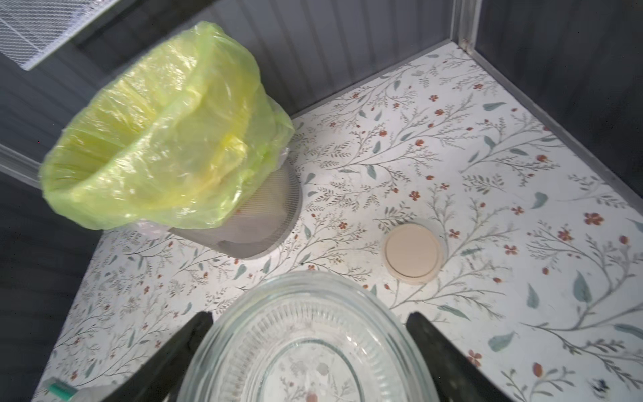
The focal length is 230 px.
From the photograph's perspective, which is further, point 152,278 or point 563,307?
point 152,278

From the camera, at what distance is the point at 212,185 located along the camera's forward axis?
245 millimetres

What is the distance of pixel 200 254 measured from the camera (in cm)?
50.5

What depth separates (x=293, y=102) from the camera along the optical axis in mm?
612

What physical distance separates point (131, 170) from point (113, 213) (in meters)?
0.062

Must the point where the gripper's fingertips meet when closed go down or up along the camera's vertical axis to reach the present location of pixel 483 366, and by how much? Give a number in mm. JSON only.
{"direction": "down", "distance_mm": 125}

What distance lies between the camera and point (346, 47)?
524 mm

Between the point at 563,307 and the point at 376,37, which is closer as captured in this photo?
the point at 563,307

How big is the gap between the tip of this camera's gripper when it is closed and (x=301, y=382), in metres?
0.019

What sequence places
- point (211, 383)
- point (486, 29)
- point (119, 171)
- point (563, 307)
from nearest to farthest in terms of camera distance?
point (211, 383) < point (119, 171) < point (563, 307) < point (486, 29)

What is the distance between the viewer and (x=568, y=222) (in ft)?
0.920

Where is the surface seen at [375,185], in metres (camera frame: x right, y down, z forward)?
(0.116, -0.020, 0.412)

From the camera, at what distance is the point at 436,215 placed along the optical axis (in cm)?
34.5

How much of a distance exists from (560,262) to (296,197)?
372 mm

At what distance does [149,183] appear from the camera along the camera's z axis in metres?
0.208

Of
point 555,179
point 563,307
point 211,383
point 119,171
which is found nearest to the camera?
point 211,383

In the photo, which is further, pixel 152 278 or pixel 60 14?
pixel 152 278

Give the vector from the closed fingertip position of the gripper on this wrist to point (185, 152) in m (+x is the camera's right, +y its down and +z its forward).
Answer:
(-0.123, -0.091, 0.124)

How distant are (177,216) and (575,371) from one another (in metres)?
0.432

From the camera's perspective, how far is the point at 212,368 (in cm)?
7.0

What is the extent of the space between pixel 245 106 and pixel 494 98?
429 millimetres

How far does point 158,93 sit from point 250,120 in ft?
0.701

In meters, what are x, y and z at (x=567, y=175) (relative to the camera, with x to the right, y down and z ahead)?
(0.346, -0.027, 0.303)

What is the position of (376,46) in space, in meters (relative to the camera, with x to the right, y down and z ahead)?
(0.154, -0.332, 0.530)

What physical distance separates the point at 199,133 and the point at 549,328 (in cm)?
41.7

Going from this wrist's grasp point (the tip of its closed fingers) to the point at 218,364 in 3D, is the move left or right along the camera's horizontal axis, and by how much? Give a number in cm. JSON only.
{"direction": "left", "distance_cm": 3.0}

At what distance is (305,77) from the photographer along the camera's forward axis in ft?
1.855
